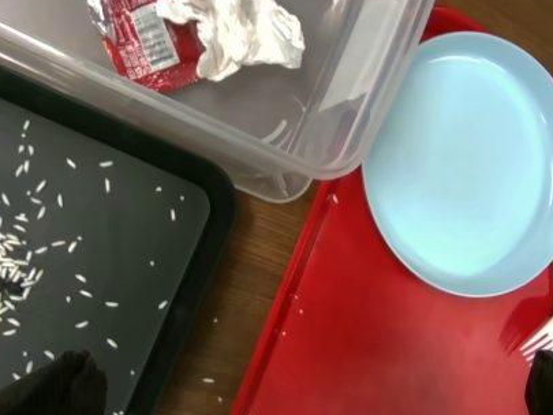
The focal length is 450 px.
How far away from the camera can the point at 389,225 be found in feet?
0.97

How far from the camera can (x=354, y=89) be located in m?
0.21

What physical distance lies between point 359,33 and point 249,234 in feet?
0.45

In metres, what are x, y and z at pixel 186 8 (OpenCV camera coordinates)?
(-0.047, -0.104, 0.240)

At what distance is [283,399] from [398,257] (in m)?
0.12

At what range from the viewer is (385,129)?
0.976ft

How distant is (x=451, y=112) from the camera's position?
1.024 ft

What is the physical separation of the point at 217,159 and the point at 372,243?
118 millimetres

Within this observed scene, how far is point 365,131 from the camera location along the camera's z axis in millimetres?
186

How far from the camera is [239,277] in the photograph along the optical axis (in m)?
0.28

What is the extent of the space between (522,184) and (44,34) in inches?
13.07

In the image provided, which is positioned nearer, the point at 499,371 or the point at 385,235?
the point at 385,235

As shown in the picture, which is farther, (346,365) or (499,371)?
(499,371)

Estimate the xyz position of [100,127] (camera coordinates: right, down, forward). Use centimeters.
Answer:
(-9.3, -4.2, 24.5)

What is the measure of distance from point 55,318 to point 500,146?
316mm

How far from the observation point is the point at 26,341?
9.65 inches

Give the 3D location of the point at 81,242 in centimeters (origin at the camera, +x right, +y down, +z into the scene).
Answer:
(-10.7, 1.9, 25.3)

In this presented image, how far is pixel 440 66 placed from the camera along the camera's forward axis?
309 millimetres

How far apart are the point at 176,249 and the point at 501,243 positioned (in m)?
0.23

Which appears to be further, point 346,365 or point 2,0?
point 346,365

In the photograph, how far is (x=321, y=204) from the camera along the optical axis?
28.5cm

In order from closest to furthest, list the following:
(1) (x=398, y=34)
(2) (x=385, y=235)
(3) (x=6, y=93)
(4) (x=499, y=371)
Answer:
(1) (x=398, y=34), (3) (x=6, y=93), (2) (x=385, y=235), (4) (x=499, y=371)

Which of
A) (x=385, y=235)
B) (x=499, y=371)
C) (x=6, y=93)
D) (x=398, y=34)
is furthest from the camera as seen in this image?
(x=499, y=371)
